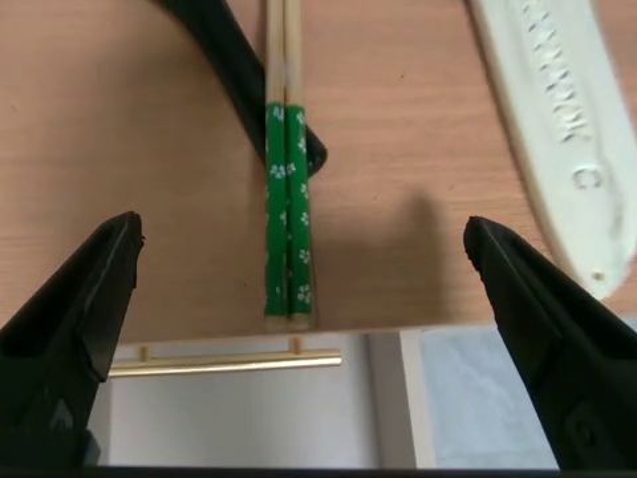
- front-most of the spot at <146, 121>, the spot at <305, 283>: The spot at <305, 283>.
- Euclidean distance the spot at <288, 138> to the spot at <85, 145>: 79 mm.
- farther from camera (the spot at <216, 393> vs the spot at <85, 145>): The spot at <216, 393>.
